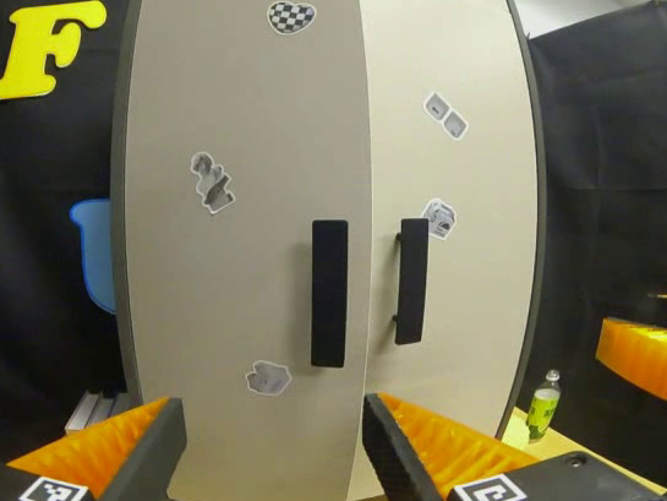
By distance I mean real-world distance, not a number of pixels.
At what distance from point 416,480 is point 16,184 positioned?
3.205 ft

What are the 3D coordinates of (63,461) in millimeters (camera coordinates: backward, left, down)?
(-81, 77, 76)

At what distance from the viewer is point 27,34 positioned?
2.005ft

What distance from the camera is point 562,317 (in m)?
0.984

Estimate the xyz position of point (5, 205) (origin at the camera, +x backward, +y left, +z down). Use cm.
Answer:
(-66.1, 74.7, -10.3)

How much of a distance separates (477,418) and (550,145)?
2.891 feet

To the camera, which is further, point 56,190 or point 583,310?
point 583,310

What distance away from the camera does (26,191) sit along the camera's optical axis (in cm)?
68.8

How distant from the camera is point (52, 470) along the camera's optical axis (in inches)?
2.89

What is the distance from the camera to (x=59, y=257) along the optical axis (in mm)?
749

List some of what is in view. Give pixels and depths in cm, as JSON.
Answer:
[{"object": "small green bottle", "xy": [542, 407], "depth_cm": 66.7}]

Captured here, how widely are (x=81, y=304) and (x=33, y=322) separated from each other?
0.461 feet

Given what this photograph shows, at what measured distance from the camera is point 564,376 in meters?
1.004

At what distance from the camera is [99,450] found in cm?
9.4

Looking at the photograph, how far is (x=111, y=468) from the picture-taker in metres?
0.085

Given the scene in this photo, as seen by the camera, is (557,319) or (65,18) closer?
(65,18)

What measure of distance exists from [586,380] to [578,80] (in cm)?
102.6
